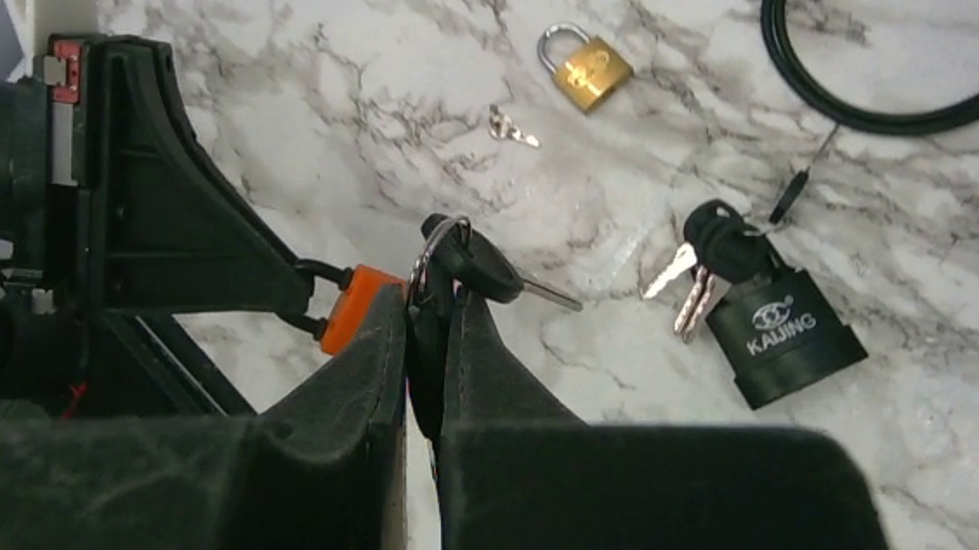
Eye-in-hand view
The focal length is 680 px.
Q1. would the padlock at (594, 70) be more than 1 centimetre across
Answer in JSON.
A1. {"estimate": true}

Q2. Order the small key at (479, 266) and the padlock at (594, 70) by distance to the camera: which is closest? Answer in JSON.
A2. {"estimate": "small key"}

